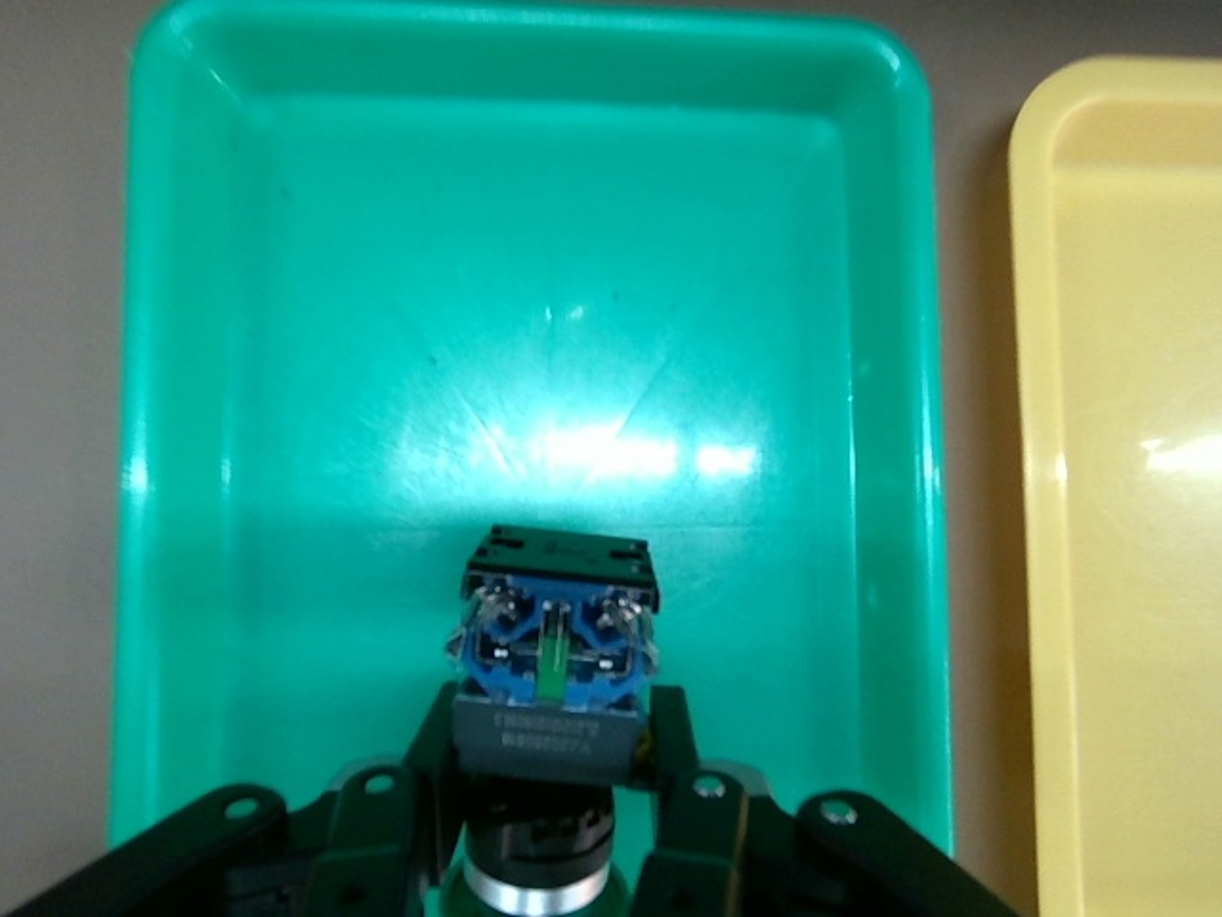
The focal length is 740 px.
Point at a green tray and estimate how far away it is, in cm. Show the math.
Location: (478, 266)
Edge pixels: (124, 419), (937, 426)
Size in the image = sqrt((937 - 124)^2 + (426 - 419)^2) = 813 px
Real size: about 25.1 cm
Depth = focal length * real size / size in the image = 740 * 25.1 / 813 = 22.8 cm
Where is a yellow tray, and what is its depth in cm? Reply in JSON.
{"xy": [1117, 138], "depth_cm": 26.6}
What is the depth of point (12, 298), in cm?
23.9
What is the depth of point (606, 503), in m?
0.252
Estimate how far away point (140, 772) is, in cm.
21.1
